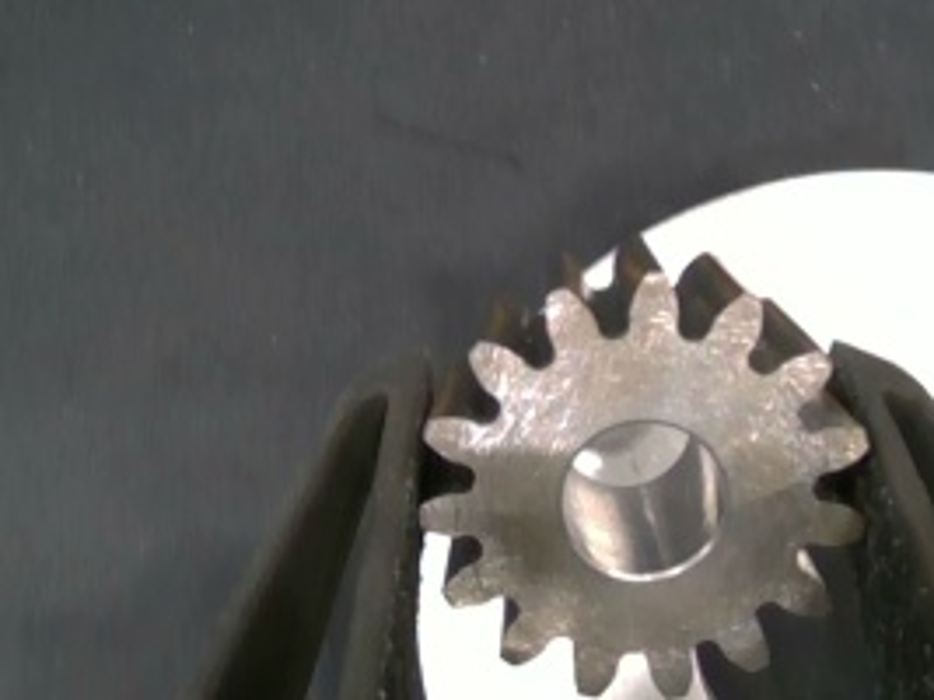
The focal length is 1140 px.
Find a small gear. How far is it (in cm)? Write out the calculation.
Position in the image: (655, 551)
Endpoints: (508, 619), (795, 332)
Size in pixels = √((795 − 508)² + (619 − 332)²) = 406 px
True size ≈ 3.8 cm
Depth = focal length × true size ÷ size in pixels = 1140 × 3.8 ÷ 406 = 10.7 cm
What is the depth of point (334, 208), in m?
0.19
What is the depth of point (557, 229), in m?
0.18
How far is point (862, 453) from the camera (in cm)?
10.3
